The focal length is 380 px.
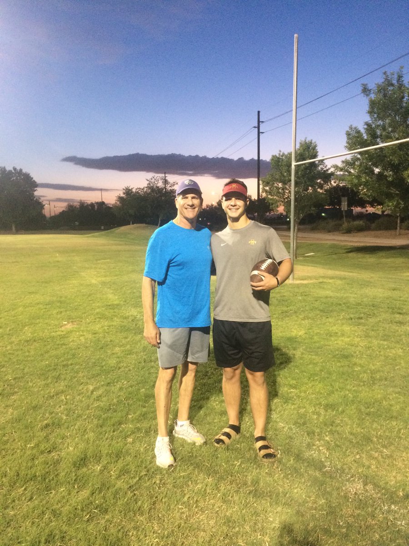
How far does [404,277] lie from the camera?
16266 millimetres

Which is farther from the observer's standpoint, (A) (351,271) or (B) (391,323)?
(A) (351,271)

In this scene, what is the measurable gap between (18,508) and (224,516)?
1.40m

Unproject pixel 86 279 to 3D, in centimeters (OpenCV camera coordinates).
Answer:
(-399, 21, 1294)

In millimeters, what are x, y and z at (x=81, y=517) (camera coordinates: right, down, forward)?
(-813, 1616, 2537)

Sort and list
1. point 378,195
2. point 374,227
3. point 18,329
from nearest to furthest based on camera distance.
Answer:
point 18,329 < point 378,195 < point 374,227

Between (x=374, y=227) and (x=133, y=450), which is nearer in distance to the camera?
(x=133, y=450)

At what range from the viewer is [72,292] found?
1066 cm

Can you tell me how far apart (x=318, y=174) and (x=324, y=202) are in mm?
1861

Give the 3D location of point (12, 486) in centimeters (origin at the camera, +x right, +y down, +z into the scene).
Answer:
(-142, 157, 283)

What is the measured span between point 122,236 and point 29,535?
40.7m

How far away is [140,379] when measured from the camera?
4844 millimetres

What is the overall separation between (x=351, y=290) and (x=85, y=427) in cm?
866

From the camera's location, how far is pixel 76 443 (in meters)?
3.36

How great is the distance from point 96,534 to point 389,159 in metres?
23.1

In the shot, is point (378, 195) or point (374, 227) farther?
point (374, 227)

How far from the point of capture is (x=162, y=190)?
65.3 m

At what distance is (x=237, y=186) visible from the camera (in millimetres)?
3164

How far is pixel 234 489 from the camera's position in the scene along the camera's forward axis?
2.78m

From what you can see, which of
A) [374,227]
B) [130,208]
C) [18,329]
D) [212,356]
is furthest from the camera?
[130,208]

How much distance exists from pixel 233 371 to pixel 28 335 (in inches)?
190

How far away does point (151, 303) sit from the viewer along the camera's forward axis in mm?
3127

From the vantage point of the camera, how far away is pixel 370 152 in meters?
22.6
